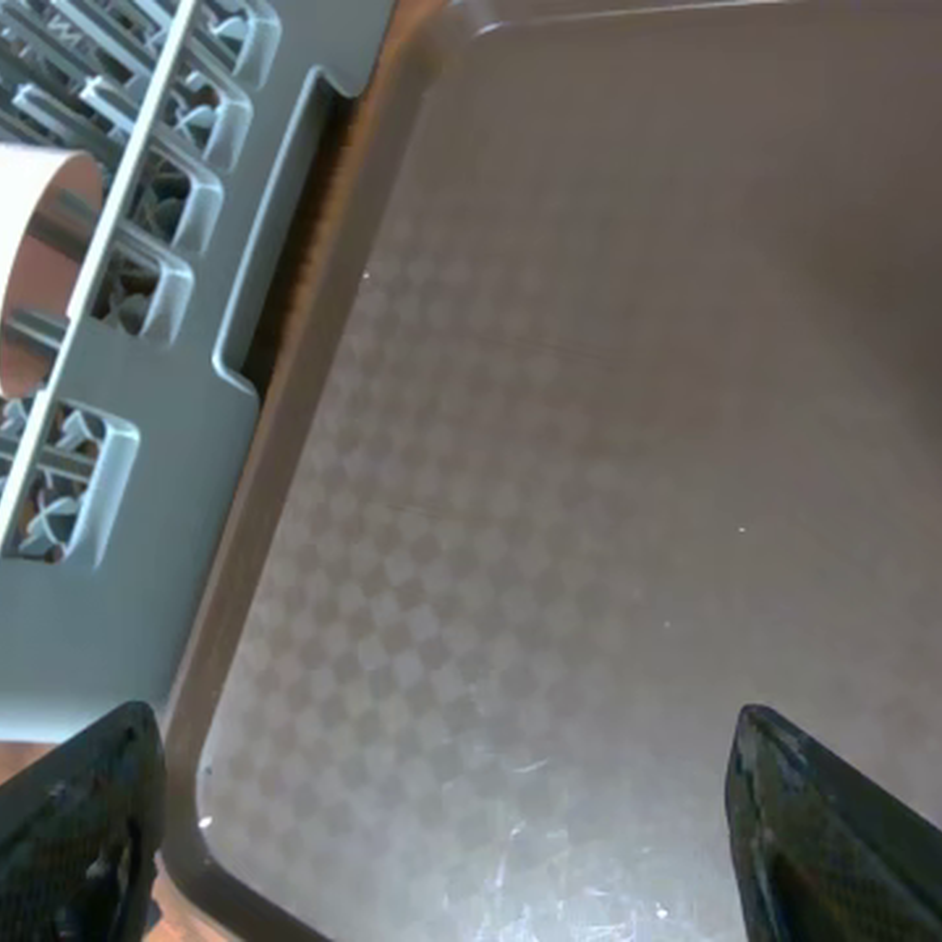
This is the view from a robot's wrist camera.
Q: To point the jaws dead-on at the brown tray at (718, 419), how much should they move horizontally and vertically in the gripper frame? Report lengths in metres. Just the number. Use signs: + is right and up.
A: +0.095, -0.034
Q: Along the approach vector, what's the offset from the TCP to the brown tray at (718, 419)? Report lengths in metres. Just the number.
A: 0.197
